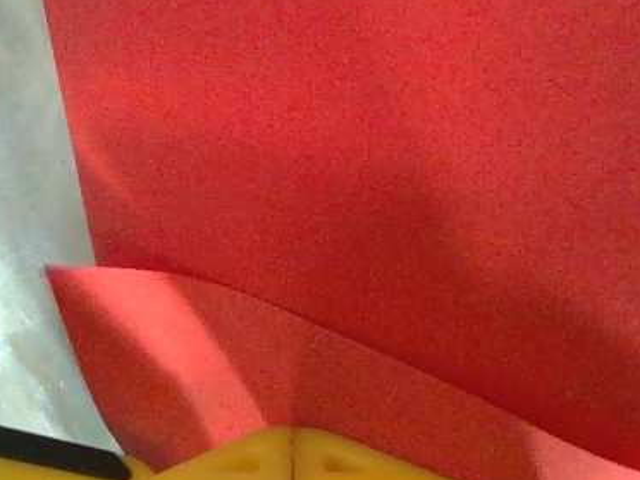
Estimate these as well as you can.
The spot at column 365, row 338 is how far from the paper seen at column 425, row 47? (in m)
0.034 meters
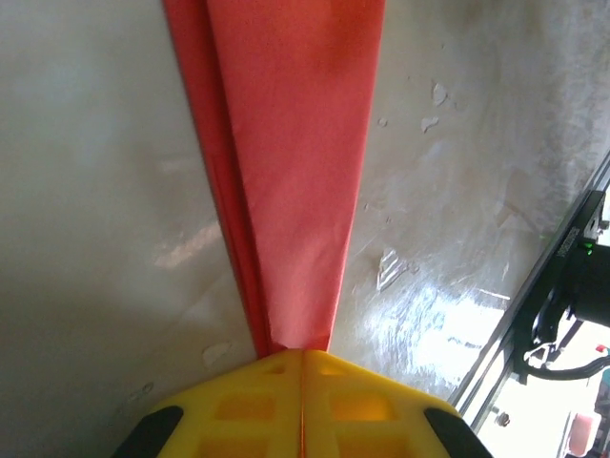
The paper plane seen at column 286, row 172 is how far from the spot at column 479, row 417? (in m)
0.231 meters
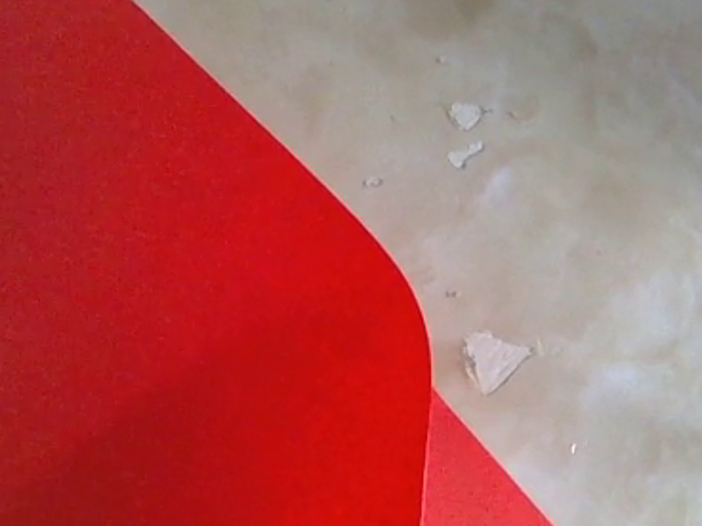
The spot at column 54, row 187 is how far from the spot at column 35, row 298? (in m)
0.020 meters
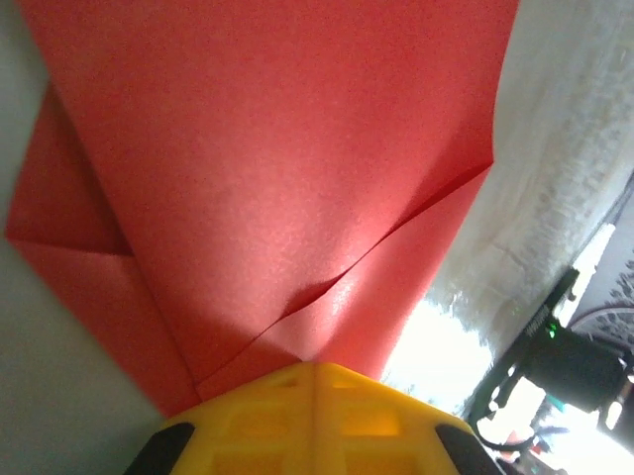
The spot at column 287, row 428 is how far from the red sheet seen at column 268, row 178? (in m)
0.041 meters
